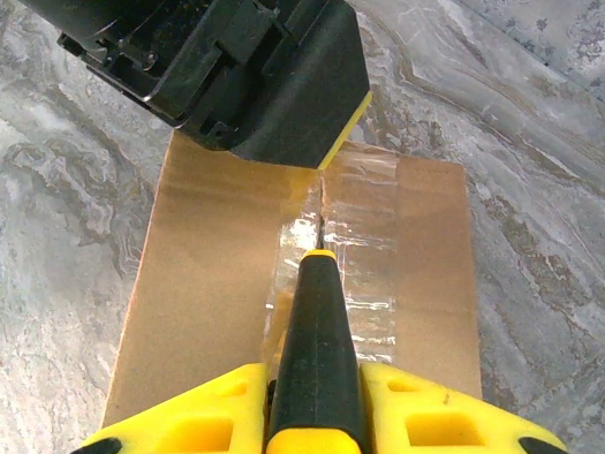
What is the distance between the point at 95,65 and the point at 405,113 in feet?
1.068

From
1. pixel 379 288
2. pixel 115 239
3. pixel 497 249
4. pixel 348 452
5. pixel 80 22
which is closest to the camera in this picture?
pixel 348 452

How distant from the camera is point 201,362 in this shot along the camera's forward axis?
0.523 feet

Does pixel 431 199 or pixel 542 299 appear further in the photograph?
pixel 542 299

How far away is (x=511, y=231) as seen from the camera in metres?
0.393

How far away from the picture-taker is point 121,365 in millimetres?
152

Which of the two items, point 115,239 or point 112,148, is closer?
point 115,239

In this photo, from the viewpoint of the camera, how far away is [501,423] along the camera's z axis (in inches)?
2.66

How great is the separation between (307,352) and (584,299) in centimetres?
38.5

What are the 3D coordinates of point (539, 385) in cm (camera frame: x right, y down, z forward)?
(18.5, 12.3, 34.4)

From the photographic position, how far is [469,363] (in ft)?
0.575

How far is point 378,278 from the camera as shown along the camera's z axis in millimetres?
184

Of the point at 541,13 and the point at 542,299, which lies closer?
the point at 542,299

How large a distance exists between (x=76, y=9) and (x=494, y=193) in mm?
371

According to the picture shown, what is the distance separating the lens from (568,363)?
35.5 cm

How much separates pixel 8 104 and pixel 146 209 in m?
0.144

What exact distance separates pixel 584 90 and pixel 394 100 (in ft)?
0.819

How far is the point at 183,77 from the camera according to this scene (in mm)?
114

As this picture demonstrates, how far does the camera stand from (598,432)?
1.108ft

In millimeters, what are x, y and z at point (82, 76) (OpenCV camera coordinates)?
(-186, -127, 381)

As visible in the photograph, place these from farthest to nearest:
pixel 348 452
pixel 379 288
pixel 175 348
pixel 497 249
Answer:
pixel 497 249 → pixel 379 288 → pixel 175 348 → pixel 348 452

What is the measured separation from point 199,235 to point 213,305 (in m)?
0.028

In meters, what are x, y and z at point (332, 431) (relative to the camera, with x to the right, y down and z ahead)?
(0.004, 0.030, 0.066)
